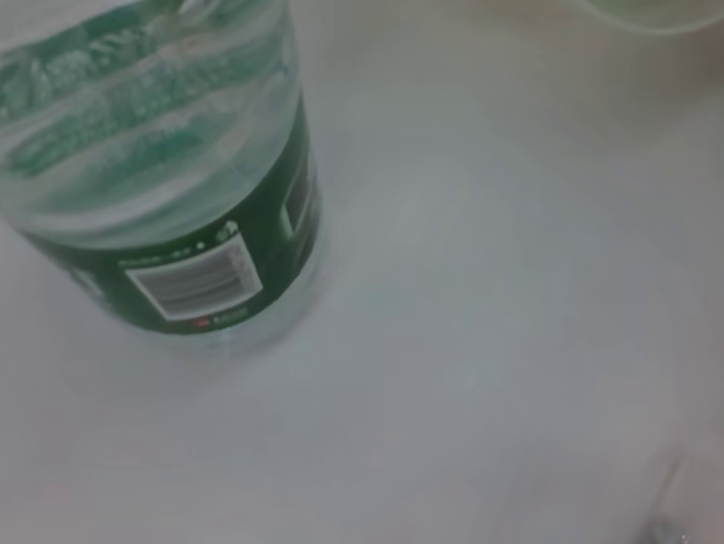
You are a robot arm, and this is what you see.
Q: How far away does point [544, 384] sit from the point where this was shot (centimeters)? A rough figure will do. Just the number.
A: 21
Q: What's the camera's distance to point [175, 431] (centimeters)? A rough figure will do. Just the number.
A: 21
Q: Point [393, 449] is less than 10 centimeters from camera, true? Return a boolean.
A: false
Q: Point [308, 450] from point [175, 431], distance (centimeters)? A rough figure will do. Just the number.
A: 3
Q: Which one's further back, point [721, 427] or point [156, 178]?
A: point [721, 427]
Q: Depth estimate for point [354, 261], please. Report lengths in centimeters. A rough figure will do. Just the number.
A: 23
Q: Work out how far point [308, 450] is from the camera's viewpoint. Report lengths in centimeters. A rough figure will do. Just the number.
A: 21
